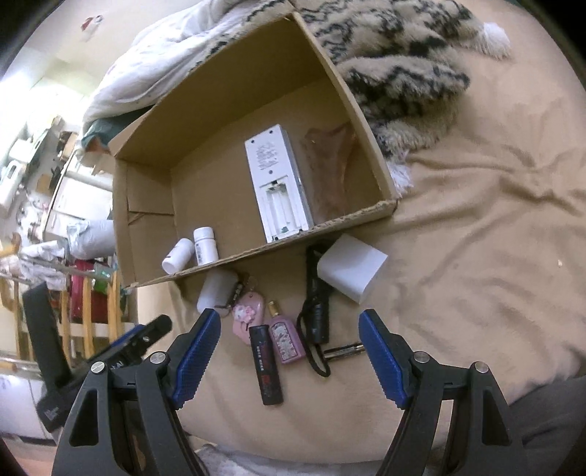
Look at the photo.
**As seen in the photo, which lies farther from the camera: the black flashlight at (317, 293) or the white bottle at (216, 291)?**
The white bottle

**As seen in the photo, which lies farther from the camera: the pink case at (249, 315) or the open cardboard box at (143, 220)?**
The open cardboard box

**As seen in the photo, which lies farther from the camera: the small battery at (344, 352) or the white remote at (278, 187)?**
The white remote

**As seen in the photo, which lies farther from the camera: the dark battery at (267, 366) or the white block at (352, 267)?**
The dark battery

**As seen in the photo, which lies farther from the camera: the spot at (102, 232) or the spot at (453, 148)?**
The spot at (102, 232)

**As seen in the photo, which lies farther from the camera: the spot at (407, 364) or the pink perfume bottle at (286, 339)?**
The pink perfume bottle at (286, 339)

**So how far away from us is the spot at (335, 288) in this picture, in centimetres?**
19.1 centimeters

